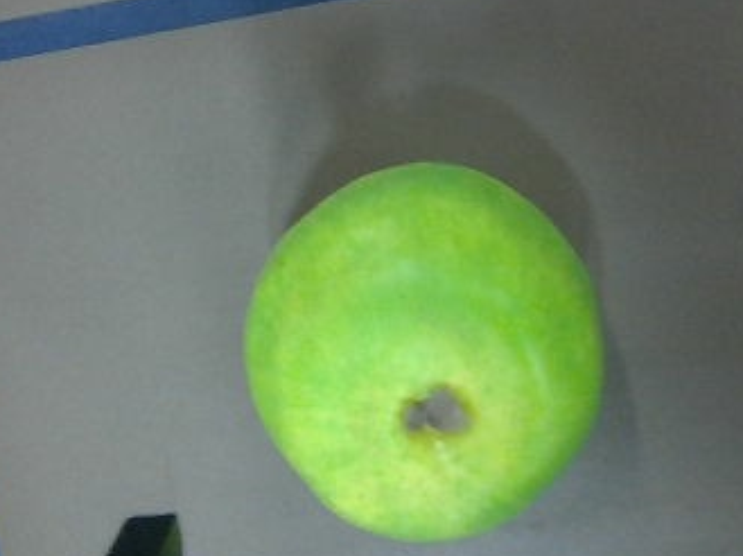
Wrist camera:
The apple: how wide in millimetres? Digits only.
75

